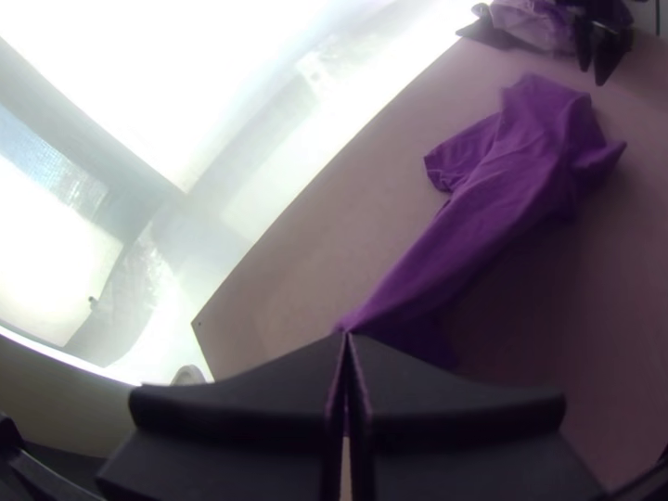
depth of point (491, 95) relative to point (567, 95), how much more
I need it in mm. Answer: 143 mm
Say whether point (92, 227) is located less than 800 mm from the camera that shot this. True or false? Answer: True
Roughly how much farther back than point (237, 45) is point (301, 121), in mm? Answer: 158 mm
